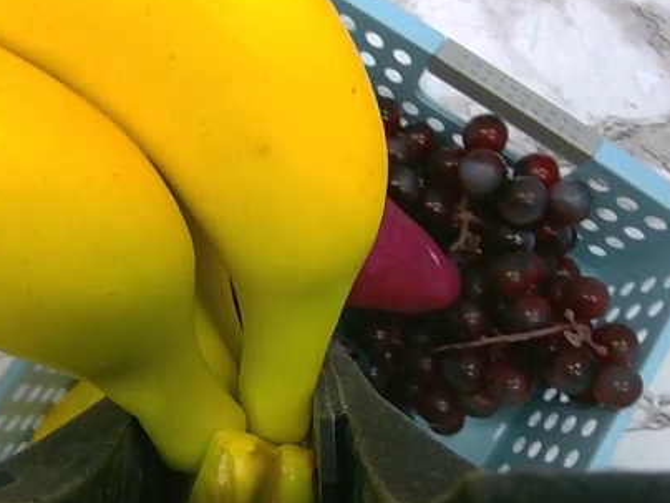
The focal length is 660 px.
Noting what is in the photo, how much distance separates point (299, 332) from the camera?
106mm

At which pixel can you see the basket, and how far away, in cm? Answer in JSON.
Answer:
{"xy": [604, 244], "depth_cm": 33.2}

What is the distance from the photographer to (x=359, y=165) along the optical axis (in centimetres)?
9.3

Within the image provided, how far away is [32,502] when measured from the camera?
0.191 feet

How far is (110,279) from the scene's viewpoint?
8.2 centimetres

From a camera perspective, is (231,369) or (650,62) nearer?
(231,369)

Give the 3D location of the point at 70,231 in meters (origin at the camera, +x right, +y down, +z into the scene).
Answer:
(-0.032, -0.002, 0.077)

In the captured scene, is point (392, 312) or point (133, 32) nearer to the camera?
point (133, 32)

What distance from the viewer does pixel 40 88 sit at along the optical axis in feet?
0.26

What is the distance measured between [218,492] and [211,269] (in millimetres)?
35

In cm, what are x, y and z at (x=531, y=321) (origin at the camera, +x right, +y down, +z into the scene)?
(7.7, 2.8, 26.3)

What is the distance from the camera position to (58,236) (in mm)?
77

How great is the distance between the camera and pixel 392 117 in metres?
0.31

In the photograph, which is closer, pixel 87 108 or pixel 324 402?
pixel 87 108

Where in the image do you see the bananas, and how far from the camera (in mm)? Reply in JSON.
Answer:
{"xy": [42, 153], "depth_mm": 75}

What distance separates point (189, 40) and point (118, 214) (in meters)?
0.02

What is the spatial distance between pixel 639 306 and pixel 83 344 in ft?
0.90

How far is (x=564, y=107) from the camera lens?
0.38 meters

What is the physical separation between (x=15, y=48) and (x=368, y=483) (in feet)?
0.23
